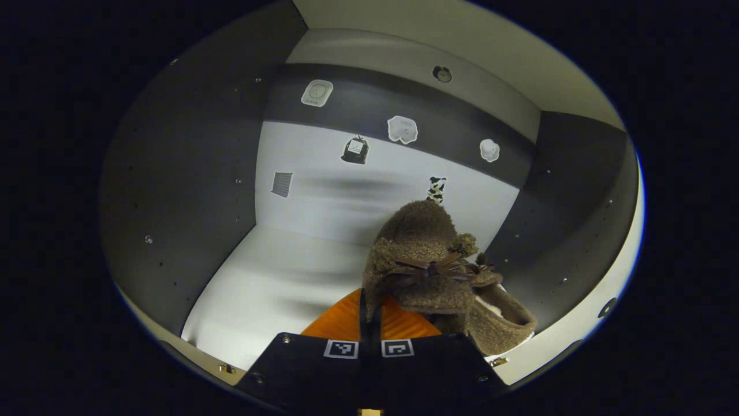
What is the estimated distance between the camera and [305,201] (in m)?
0.270

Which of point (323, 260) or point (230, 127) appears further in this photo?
point (323, 260)

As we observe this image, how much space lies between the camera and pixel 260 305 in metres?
0.159

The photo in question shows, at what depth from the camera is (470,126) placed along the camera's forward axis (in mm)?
225

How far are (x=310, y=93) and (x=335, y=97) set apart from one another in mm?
36

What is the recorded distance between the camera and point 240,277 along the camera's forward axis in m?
0.182

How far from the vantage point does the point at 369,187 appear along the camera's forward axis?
26.7 cm

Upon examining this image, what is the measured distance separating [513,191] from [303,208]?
395 mm

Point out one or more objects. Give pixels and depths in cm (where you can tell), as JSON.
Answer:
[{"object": "white shelf floor", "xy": [271, 289], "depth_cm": 18.7}, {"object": "shoe cabinet", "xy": [191, 191]}, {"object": "brown fuzzy shoe", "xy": [424, 263]}]

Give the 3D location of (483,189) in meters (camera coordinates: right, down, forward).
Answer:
(0.202, -0.045, 0.281)

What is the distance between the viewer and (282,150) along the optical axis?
227mm

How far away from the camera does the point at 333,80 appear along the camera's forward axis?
0.183 m

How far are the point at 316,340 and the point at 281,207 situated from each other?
0.251 meters

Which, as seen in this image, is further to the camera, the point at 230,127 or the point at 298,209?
the point at 298,209

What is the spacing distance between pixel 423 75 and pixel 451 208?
0.814 feet

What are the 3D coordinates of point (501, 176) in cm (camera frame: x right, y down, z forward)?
(24.2, -7.3, 27.1)

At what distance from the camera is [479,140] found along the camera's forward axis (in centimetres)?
23.7

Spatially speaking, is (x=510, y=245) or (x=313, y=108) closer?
(x=313, y=108)
